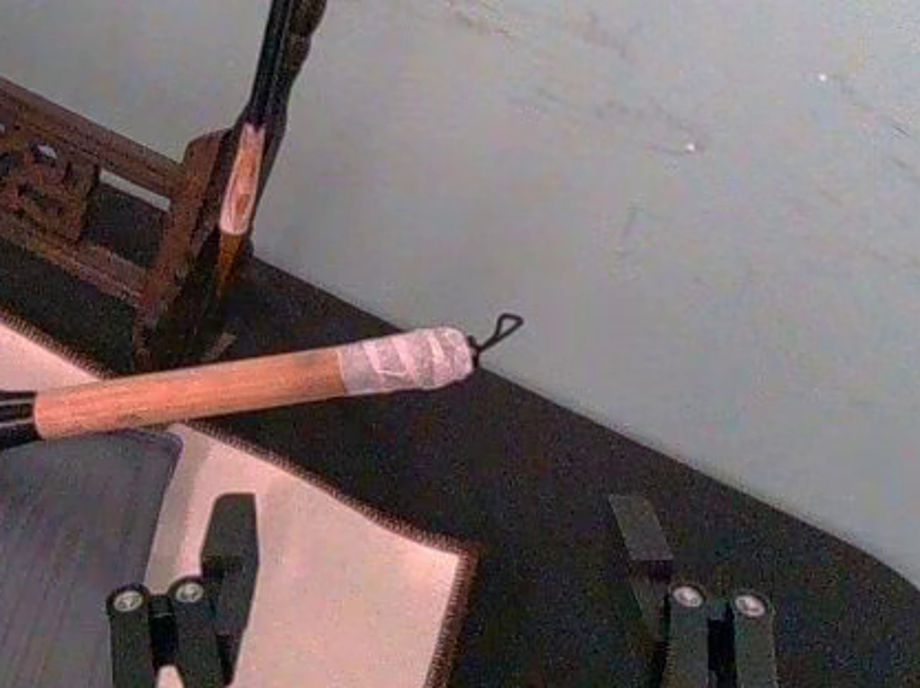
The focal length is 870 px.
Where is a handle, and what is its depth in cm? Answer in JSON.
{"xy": [424, 358], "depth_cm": 22.3}
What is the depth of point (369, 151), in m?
0.456
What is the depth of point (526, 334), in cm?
46.7
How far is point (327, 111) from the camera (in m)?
0.454
